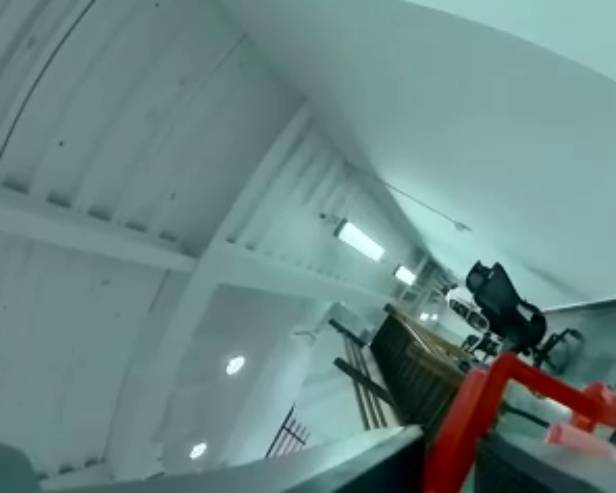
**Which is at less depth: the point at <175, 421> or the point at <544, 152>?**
The point at <544, 152>.

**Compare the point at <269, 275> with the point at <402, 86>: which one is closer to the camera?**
The point at <402, 86>.

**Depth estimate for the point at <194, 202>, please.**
About 222 cm.

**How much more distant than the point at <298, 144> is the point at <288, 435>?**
About 534 cm.

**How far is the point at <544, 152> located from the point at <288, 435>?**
About 897 cm.

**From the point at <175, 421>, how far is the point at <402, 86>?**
About 829 cm.

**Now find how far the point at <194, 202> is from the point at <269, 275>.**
About 88 cm.

